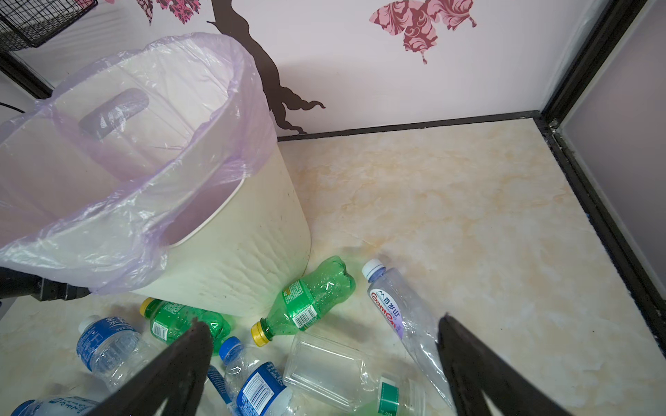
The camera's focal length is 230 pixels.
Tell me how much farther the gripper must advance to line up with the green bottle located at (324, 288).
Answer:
18.1 cm
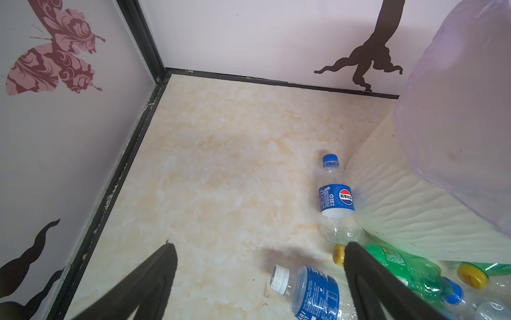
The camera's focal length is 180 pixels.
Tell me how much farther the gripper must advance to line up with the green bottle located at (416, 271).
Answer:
9.7 cm
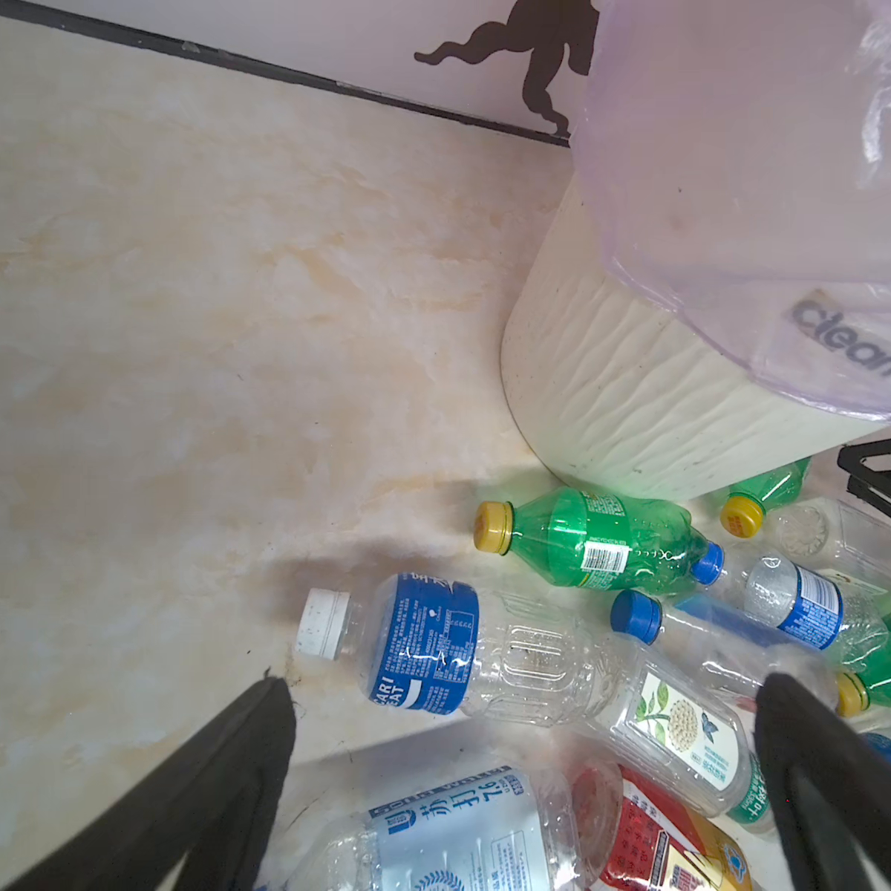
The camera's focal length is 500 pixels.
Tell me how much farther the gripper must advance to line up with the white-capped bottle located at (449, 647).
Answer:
12.0 cm
